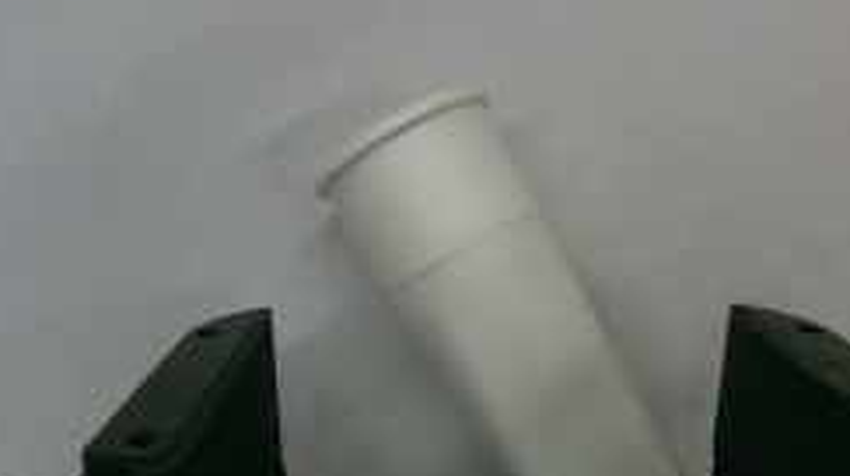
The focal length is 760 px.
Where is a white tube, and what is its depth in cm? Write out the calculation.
Location: (428, 190)
Endpoints: (497, 460), (634, 389)
Size in the image = sqrt((634 - 497)**2 + (460 - 389)**2) = 154 px
Real size ~ 2.0 cm
Distance = focal length * real size / size in the image = 760 * 2.0 / 154 = 9.9 cm
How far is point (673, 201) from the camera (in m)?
0.12
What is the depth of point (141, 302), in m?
0.12
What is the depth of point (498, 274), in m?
0.10
